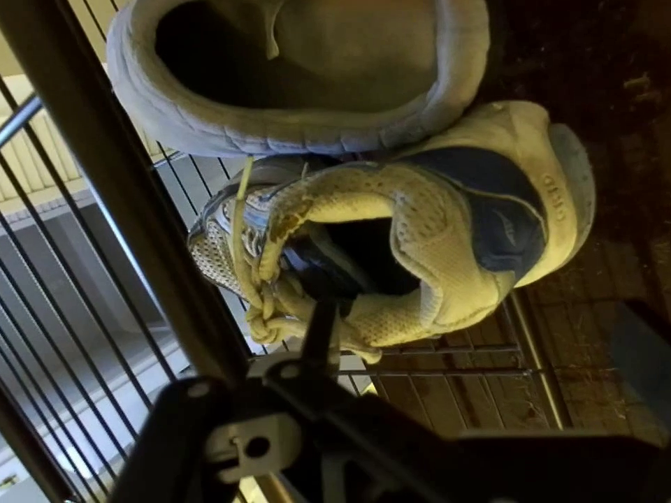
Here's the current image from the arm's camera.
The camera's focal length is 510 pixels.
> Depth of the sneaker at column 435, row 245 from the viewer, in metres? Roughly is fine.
0.17 m
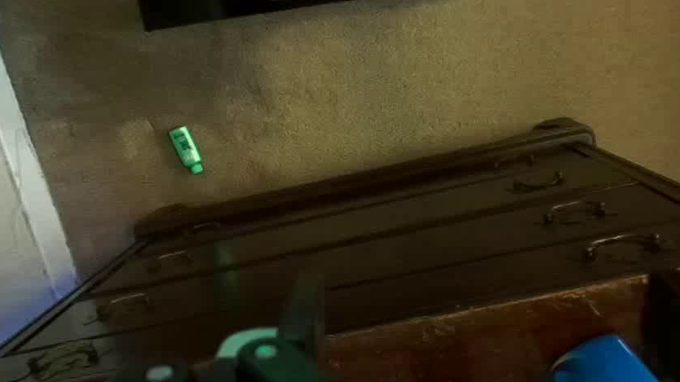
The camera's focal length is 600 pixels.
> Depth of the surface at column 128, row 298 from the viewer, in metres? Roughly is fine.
0.79 m
